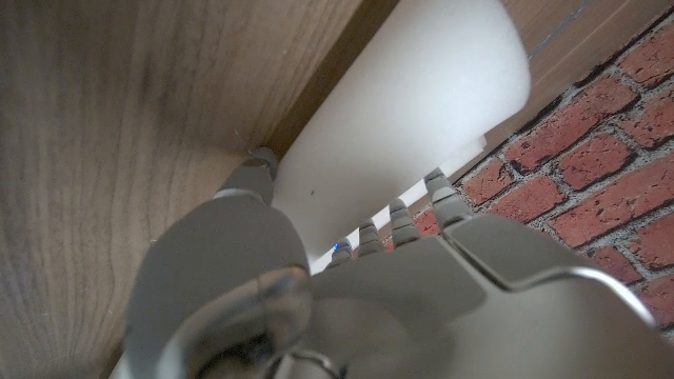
quick q: the spot at [523, 43] farther from cam than the spot at [292, 30]? True or false?
True

Is the spot at [300, 104] nearer than 21 centimeters to the camera or not? True or false?
True

is the spot at [65, 274] more distant from the lens than the spot at [278, 42]
True or false?
True

quick q: the spot at [238, 31] under 6 centimeters from the cam? True or false?
False

If I'm looking through this camera, how far away is the spot at [203, 101] (centimetres)?
Approx. 10.5 centimeters

